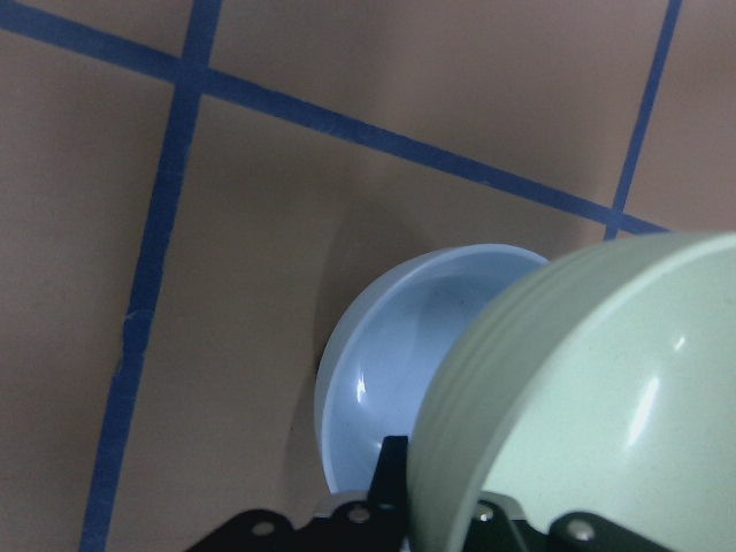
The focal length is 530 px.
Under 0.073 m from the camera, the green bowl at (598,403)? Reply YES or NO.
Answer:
NO
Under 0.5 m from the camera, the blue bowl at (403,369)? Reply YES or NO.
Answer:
YES
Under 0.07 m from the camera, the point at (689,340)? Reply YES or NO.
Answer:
NO
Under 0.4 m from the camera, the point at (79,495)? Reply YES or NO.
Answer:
YES
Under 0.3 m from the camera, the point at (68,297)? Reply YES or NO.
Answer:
YES
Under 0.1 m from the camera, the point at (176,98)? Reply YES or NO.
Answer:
NO
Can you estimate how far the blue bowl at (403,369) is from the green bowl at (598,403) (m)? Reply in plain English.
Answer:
Roughly 0.107 m in a straight line.
